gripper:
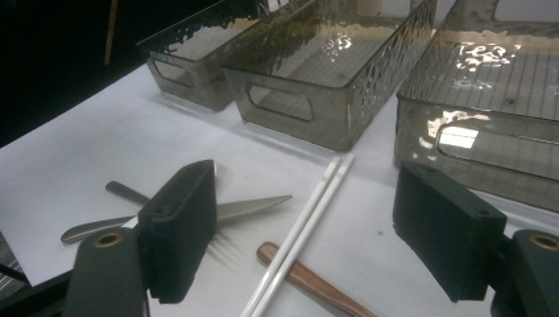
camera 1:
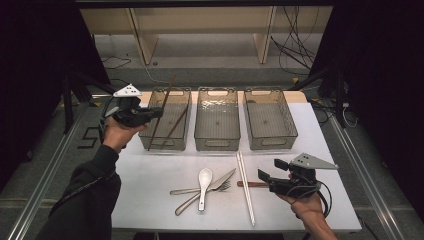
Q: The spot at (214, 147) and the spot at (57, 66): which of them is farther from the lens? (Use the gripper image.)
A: the spot at (57, 66)
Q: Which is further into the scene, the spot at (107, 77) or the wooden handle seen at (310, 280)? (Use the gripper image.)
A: the spot at (107, 77)
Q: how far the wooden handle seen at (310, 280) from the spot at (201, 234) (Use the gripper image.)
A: around 14.0 centimetres
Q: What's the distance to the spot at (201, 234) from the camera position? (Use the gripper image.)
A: around 8.4 centimetres
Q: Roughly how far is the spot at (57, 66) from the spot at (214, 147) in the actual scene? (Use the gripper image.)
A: around 42.5 centimetres
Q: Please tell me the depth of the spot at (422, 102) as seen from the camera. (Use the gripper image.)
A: around 20.3 centimetres
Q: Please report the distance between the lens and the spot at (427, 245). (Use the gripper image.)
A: around 8.0 centimetres
